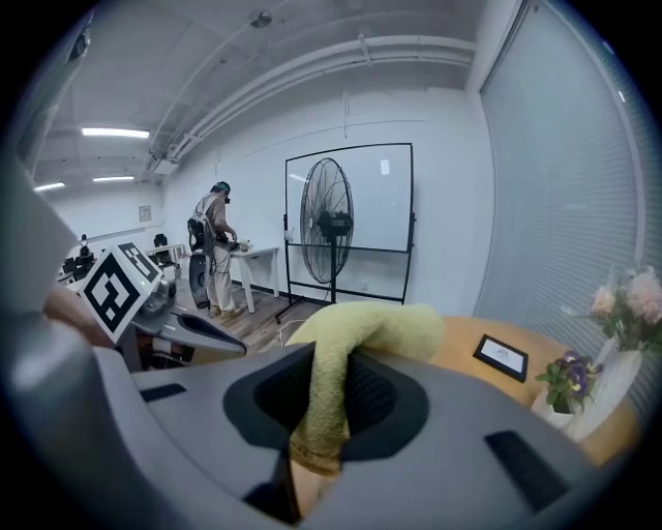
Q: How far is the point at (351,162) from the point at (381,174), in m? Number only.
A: 0.29
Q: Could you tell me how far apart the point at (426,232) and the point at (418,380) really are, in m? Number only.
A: 1.53
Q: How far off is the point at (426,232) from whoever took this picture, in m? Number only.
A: 1.29
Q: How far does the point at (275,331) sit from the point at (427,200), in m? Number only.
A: 1.96
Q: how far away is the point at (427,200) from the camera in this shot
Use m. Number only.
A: 1.23
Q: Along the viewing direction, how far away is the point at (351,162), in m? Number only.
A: 1.22
